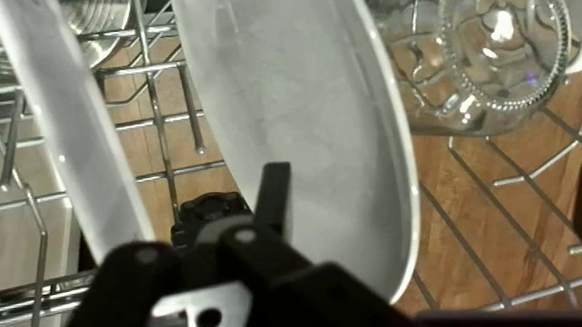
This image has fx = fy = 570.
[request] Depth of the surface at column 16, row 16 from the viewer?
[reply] 5.8 inches
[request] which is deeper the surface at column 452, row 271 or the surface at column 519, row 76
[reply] the surface at column 452, row 271
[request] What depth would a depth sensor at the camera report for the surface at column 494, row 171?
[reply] 50.5 inches
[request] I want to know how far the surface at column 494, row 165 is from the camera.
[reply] 50.1 inches
